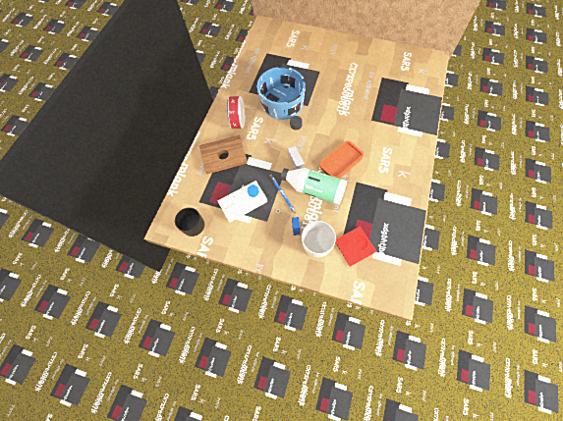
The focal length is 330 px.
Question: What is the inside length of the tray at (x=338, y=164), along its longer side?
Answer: 10.0 centimetres

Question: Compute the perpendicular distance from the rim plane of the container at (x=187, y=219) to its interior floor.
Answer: 4.0 centimetres

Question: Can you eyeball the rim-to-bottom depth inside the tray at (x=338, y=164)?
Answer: 0.8 centimetres

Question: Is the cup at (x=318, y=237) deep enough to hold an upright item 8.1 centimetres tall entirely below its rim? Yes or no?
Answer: no

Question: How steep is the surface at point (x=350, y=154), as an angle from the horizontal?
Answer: 1°

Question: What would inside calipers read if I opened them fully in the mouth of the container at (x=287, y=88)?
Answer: 12.0 centimetres

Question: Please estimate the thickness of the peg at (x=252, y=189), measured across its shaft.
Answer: 2.8 centimetres

